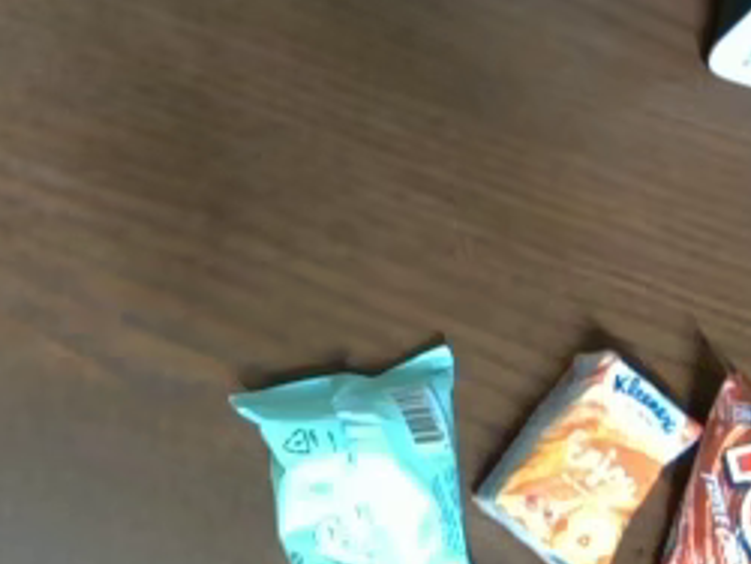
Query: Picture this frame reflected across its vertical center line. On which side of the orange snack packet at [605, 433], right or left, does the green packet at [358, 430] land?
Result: right
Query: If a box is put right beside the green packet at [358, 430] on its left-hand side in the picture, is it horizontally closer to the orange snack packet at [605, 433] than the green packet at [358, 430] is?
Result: no
